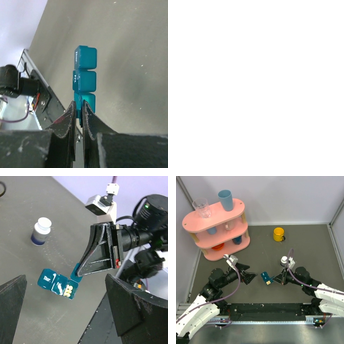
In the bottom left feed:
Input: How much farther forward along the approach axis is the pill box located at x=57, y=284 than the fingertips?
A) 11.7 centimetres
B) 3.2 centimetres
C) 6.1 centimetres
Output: C)
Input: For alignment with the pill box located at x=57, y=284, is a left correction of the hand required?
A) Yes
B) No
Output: A)
